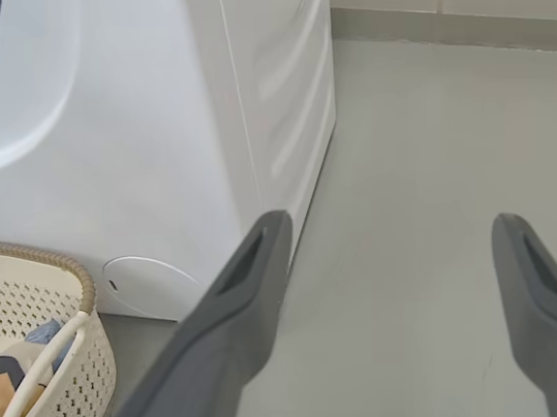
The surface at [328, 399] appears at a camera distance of 50 cm.
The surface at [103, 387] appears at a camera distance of 52 cm.
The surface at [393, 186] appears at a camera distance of 70 cm.
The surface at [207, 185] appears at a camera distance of 41 cm.
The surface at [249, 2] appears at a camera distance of 39 cm.
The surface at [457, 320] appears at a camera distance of 54 cm.
